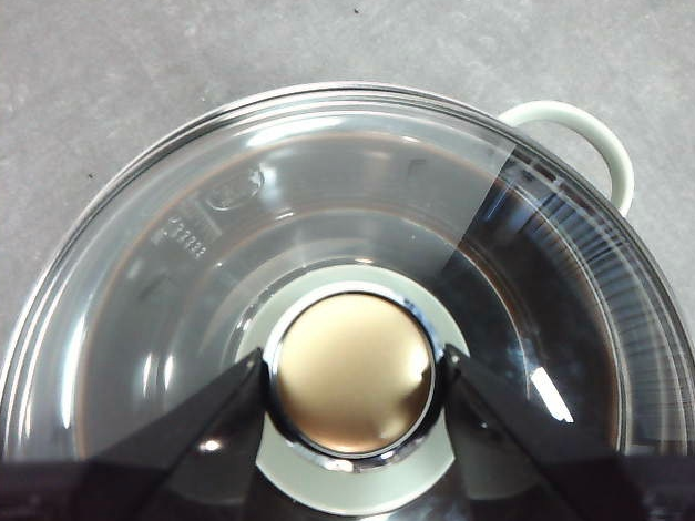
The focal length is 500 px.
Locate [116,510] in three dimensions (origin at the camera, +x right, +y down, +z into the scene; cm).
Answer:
(-2.7, 3.0, 6.0)

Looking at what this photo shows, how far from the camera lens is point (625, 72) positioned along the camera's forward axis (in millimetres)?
378

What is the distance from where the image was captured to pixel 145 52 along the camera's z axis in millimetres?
386

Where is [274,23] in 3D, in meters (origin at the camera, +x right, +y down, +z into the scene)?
(-0.056, -0.183, 0.391)

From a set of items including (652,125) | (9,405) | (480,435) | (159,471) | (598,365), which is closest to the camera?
(159,471)

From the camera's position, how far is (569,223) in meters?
0.169

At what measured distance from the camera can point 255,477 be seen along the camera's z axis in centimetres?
13.7

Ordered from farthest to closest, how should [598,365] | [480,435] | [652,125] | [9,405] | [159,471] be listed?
[652,125], [598,365], [9,405], [480,435], [159,471]

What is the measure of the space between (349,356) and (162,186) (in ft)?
0.296

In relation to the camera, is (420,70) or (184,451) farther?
(420,70)

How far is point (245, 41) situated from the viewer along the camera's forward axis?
38.7 cm

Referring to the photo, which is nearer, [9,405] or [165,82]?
[9,405]

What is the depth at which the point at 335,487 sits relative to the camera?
0.123 meters

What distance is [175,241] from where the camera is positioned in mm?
170

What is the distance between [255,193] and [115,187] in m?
0.043

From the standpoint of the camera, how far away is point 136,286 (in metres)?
0.165

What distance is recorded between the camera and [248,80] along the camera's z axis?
37.8 cm

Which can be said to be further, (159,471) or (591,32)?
(591,32)

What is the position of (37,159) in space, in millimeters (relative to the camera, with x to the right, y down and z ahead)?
(-222, -73, 365)

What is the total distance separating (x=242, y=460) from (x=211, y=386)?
1.6 cm

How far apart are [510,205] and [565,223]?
0.062 ft

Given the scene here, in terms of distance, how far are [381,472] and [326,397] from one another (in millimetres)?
27

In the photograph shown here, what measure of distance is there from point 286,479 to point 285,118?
4.40 inches
